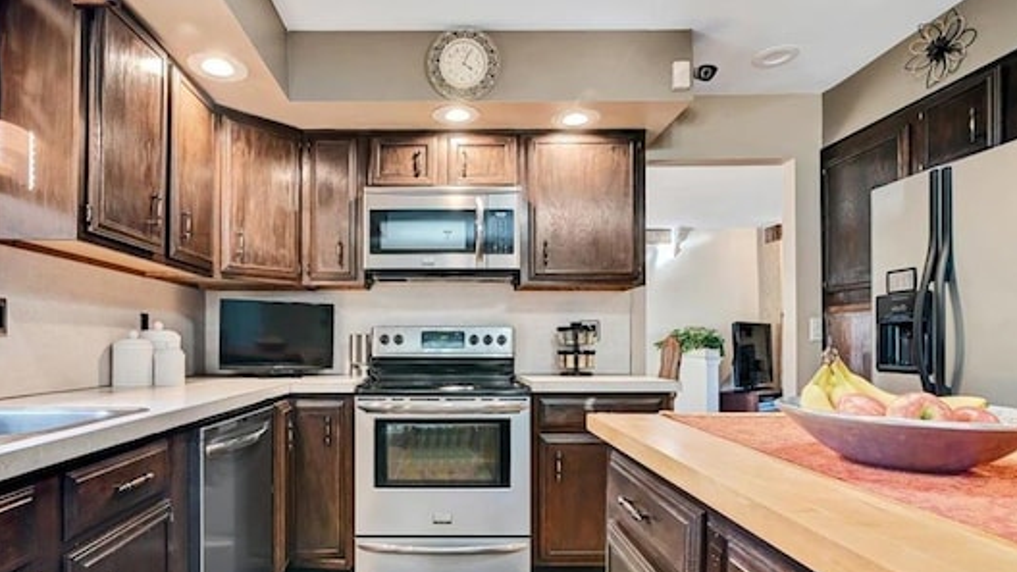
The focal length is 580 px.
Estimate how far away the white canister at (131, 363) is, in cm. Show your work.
Edges: (132, 330), (132, 388)
Real size: about 22.8 cm
Size in the image = 388 - 330 = 58 px
Distance from the camera = focal length * real size / size in the image = 580 * 22.8 / 58 = 228.0 cm
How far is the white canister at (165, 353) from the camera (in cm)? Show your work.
Edges: (156, 320), (173, 386)
Real size: about 27.8 cm
Size in the image = sqrt((173 - 156)^2 + (386 - 320)^2) = 68 px
Distance from the camera = focal length * real size / size in the image = 580 * 27.8 / 68 = 237.1 cm
